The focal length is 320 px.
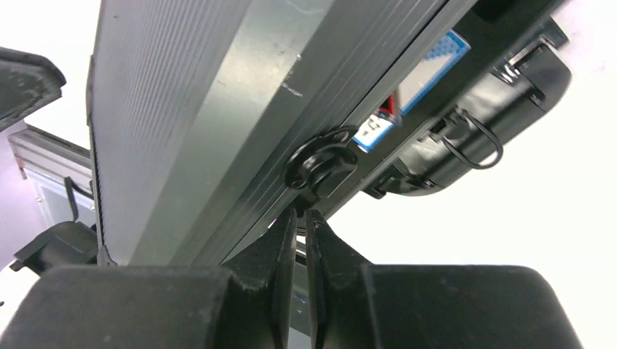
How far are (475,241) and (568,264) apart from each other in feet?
0.240

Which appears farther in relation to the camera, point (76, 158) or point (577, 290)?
point (76, 158)

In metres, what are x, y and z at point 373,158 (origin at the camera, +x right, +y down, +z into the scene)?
(0.050, -0.012, 0.234)

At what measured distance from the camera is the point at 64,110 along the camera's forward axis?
451 millimetres

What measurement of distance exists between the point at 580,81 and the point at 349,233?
23.2cm

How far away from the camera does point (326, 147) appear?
12.1cm

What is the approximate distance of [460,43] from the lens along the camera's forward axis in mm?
174

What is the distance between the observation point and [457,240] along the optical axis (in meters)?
0.298

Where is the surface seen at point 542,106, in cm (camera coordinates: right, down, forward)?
(15.7, -4.5, 20.7)

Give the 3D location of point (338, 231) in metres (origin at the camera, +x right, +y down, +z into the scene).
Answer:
(0.036, 0.064, 0.352)

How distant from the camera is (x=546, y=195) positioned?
0.249 metres

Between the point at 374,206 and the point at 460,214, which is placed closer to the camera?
the point at 460,214

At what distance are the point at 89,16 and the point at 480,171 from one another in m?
0.438

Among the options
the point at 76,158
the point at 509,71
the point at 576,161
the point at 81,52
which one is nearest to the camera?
the point at 509,71

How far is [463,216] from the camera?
28.5 cm

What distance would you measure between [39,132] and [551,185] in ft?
2.227

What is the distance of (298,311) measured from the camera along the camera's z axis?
0.441 m

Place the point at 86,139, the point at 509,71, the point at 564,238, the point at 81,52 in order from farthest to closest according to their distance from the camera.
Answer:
the point at 86,139
the point at 81,52
the point at 564,238
the point at 509,71

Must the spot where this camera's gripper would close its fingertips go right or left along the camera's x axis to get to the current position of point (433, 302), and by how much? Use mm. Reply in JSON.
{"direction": "right", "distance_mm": 16}

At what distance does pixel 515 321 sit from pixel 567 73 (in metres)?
0.228

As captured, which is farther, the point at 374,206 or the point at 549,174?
the point at 374,206

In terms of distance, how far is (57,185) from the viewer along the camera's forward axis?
547 millimetres

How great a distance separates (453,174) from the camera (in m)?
0.251

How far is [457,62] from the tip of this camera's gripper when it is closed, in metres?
0.127

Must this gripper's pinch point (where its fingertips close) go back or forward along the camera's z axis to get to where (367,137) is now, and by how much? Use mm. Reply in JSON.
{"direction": "forward", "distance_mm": 72}

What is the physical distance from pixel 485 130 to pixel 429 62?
2.99 inches

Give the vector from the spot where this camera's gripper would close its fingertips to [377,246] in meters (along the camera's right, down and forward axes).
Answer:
(0.080, 0.060, 0.190)
